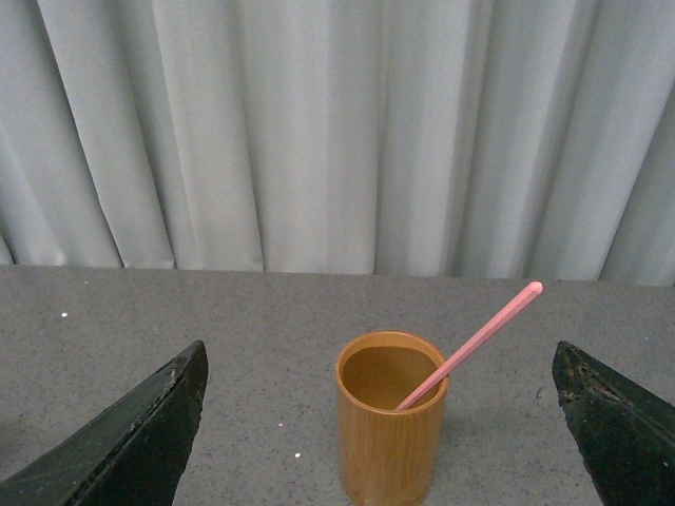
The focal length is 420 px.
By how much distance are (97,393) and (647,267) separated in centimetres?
77.1

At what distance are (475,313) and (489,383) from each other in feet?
0.415

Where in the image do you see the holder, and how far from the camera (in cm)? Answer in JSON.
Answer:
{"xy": [387, 454], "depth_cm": 29.5}

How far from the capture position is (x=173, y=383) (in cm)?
8.1

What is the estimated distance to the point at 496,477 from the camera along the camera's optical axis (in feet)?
1.194

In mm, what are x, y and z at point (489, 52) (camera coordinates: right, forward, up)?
(189, 518, 256)

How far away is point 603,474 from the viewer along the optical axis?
8.4 centimetres

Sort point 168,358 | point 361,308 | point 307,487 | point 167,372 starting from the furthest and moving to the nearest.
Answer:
point 361,308 > point 168,358 > point 307,487 > point 167,372

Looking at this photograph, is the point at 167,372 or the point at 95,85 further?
the point at 95,85

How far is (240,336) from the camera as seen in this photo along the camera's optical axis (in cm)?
52.3

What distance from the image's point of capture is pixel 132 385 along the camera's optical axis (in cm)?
45.6

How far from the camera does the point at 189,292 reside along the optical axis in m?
0.600

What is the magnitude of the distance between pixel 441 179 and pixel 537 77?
0.548 ft

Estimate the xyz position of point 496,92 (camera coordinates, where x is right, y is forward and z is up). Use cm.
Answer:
(20.5, 54.1, 21.6)

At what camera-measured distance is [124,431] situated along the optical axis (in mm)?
69

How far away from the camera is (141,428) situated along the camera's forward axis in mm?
71

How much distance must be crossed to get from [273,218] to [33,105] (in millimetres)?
337

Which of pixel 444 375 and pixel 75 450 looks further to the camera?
pixel 444 375
